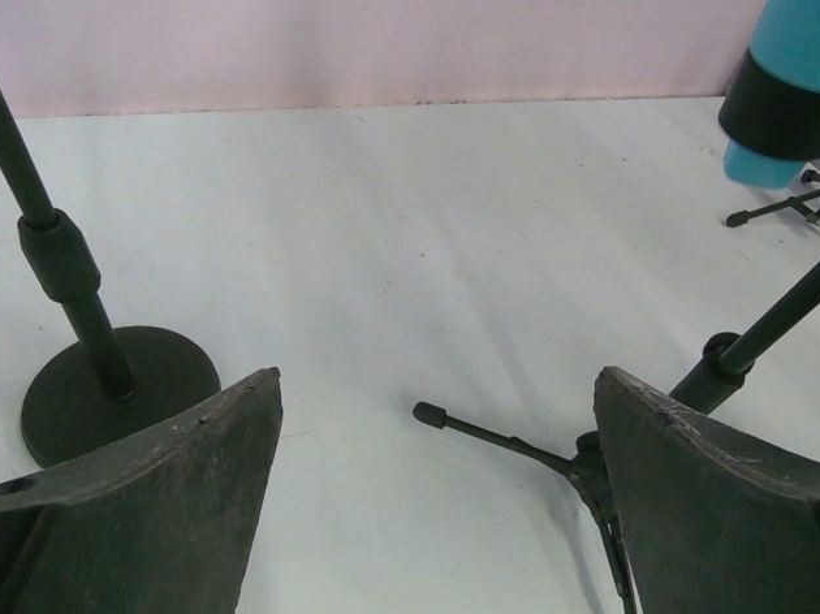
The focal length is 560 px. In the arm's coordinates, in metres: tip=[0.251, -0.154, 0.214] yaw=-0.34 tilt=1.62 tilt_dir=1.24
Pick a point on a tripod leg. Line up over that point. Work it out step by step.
Tripod leg: pixel (500, 435)
Spot straight below the gripper: (375, 610)
Offset right in the image ≈ 0.074 m
Offset up in the image ≈ 0.109 m
Image right, in the arm's axes = (cos(yaw), sin(yaw)) = (cos(-0.34), sin(-0.34)) = (0.943, -0.333)
Image up, in the arm's axes = (-sin(yaw), cos(yaw)) = (0.333, 0.943)
Move = offset right × image right + offset up × image up = 0.074 × (0.943, -0.333) + 0.109 × (0.333, 0.943) = (0.106, 0.078) m
New position = tip + move = (0.251, -0.154) + (0.106, 0.078) = (0.357, -0.076) m
Distance to move = √(0.106² + 0.078²) = 0.132 m
Lined up to begin with (within 0.02 m)? 0.132 ≥ 0.02, so no
